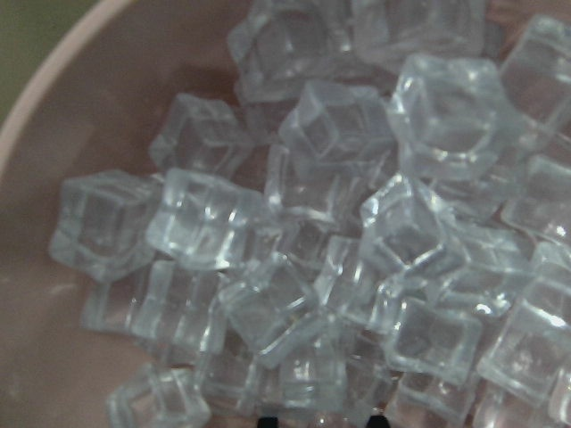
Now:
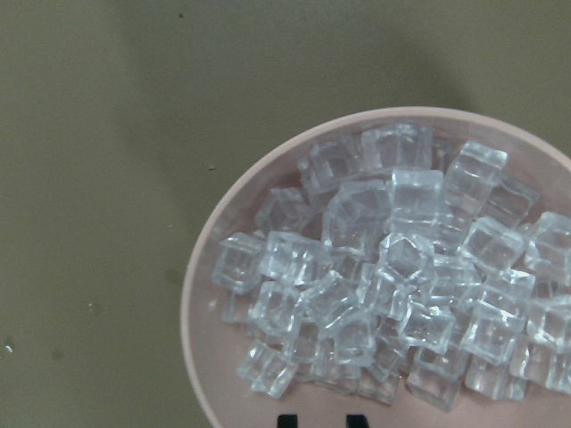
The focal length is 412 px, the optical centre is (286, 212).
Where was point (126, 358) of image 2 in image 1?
out of view
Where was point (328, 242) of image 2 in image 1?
[276, 199]
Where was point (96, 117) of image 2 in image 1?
out of view
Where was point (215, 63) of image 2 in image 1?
out of view
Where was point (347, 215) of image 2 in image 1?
[312, 147]
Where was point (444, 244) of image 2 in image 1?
[473, 206]
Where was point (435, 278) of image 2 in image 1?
[455, 265]
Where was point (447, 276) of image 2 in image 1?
[474, 261]
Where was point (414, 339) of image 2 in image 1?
[409, 359]
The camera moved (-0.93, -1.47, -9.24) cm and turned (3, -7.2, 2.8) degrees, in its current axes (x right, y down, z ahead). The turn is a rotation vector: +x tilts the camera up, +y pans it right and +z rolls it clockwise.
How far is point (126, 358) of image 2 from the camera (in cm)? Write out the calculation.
In image 1: out of view, so can't triangulate
Depth ≈ 30.9 cm
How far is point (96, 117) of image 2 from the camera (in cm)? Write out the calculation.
In image 1: out of view, so can't triangulate
Depth ≈ 27.4 cm
